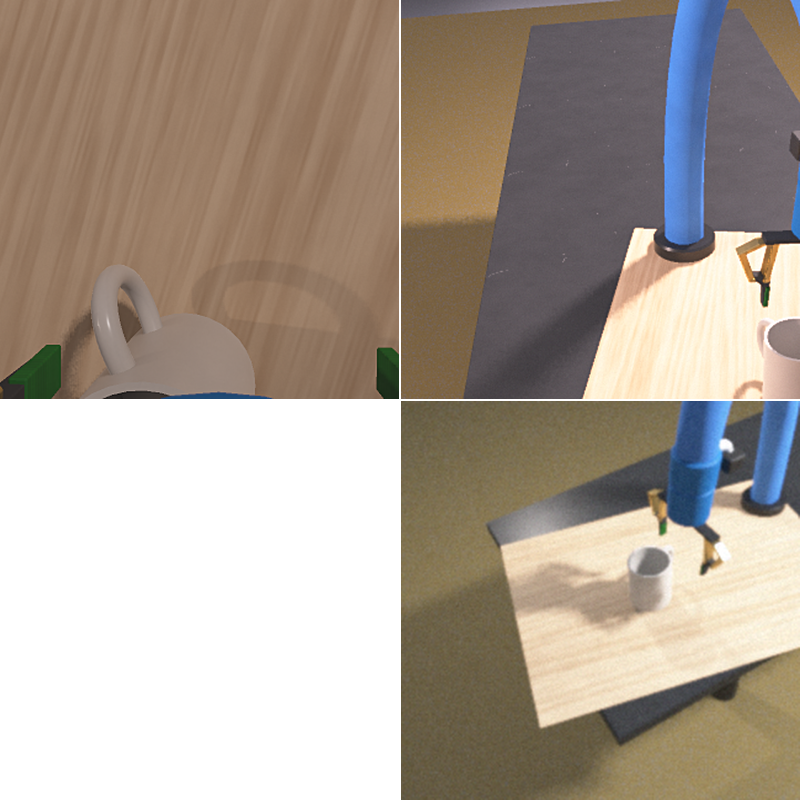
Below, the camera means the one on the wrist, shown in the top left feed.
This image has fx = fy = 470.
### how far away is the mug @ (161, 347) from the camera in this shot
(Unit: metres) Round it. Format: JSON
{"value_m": 0.20}

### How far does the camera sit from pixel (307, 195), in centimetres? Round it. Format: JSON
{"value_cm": 24}

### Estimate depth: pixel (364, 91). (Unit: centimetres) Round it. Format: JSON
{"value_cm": 23}

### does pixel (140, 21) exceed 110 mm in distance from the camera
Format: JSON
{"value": true}

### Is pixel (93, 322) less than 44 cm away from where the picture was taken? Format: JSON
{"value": true}

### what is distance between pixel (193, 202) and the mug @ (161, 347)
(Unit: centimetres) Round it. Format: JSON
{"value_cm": 8}

